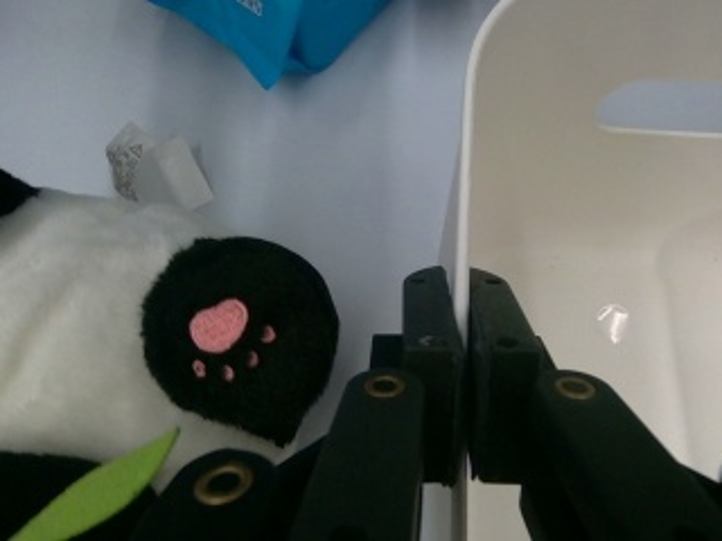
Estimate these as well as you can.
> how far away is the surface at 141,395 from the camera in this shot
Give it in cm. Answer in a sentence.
Looking through the camera, the surface at 141,395 is about 13 cm away.
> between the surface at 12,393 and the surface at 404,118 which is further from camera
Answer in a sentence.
Measured from the camera, the farther of the surface at 12,393 and the surface at 404,118 is the surface at 404,118.
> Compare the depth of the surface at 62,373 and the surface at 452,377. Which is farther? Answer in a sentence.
Checking the surface at 62,373 against the surface at 452,377, the farther from the camera turns out to be the surface at 62,373.
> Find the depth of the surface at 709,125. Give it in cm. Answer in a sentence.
The estimated depth of the surface at 709,125 from the camera is 25 cm.
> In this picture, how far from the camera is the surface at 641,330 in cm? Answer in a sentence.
The distance between the lens and the surface at 641,330 is 22 cm.
